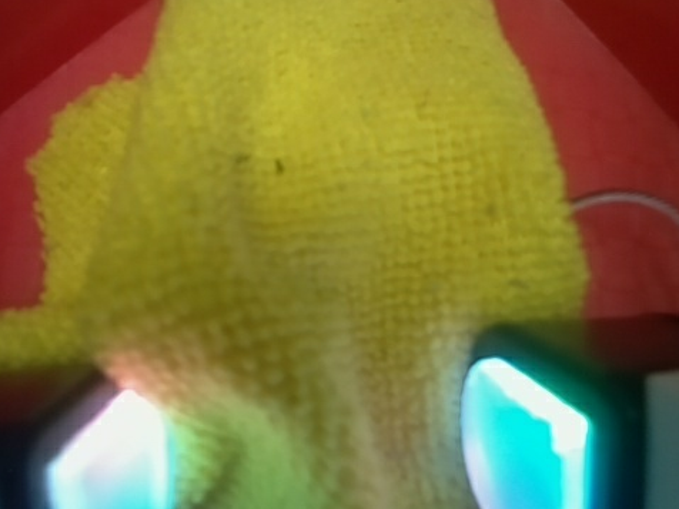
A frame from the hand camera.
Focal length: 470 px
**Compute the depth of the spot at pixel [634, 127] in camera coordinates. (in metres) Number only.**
0.092

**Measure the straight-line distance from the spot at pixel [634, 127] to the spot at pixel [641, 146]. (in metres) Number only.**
0.004

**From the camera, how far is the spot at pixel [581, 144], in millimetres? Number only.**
90

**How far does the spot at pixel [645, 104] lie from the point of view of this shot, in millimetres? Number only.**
93

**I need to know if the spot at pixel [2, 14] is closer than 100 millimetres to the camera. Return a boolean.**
true

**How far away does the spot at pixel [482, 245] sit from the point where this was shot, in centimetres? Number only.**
7.2

